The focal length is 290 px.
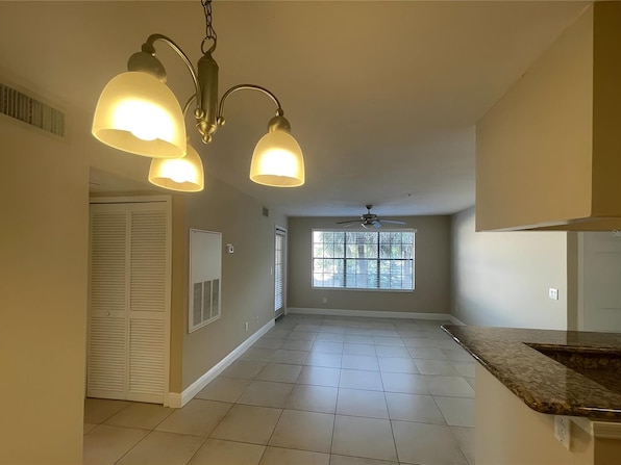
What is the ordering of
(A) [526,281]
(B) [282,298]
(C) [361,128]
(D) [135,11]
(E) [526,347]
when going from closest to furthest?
1. (D) [135,11]
2. (E) [526,347]
3. (C) [361,128]
4. (A) [526,281]
5. (B) [282,298]

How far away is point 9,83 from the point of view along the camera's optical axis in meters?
1.48

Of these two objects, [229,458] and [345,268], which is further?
[345,268]

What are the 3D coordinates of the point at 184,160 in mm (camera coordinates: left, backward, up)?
(497, -1166, 285)

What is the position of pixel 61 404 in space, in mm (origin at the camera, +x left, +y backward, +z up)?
(1452, -1735, -1007)

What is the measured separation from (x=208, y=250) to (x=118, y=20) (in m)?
2.56

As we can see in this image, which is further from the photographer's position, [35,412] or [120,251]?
[120,251]

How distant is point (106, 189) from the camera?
297cm

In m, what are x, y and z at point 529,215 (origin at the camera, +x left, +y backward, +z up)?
(-1.01, -1.32, 0.08)

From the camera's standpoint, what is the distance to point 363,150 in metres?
2.51

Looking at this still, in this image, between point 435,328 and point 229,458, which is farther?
point 435,328

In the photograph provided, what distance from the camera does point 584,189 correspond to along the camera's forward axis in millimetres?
965

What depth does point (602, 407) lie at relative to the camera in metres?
0.91

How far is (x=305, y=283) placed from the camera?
7.55 metres

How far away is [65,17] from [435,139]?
2.24 metres

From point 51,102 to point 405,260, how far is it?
6941 mm

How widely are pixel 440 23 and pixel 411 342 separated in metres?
5.08

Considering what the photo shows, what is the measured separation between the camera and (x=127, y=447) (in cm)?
238

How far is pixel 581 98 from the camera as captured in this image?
0.99 meters

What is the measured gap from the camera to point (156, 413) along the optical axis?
112 inches

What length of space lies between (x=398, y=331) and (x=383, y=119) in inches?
197

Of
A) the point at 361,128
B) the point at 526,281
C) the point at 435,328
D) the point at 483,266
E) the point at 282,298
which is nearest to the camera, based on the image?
the point at 361,128

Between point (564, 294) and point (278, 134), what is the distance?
131 inches
